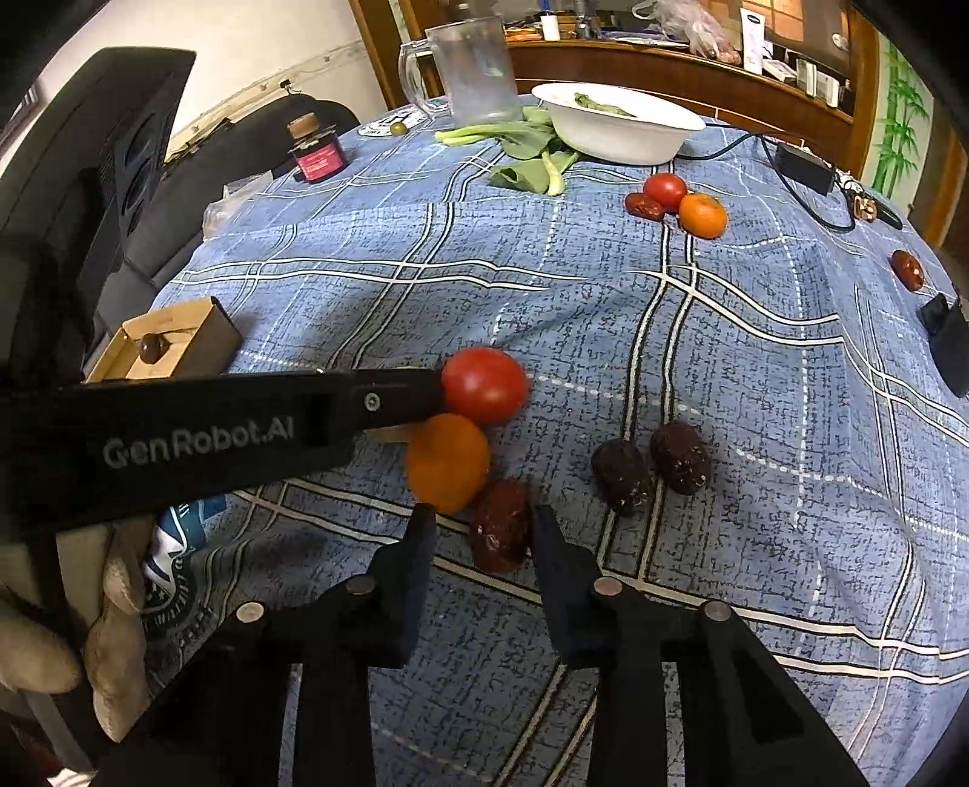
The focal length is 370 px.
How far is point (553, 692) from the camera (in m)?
0.10
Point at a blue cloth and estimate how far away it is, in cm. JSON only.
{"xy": [782, 337], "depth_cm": 13.8}
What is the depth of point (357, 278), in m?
0.22
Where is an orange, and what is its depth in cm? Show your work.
Pixel: (449, 457)
Opposite edges: (437, 509), (456, 414)
Size in pixels = √((456 - 437)² + (509 - 414)²) = 97 px
True size ≈ 3.2 cm
Depth = focal length × true size / size in pixels = 370 × 3.2 / 97 = 12.2 cm
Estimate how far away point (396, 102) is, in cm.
102.4
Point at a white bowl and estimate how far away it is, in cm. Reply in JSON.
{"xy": [651, 137], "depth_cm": 19.9}
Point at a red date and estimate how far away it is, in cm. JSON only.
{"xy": [641, 206], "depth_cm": 19.5}
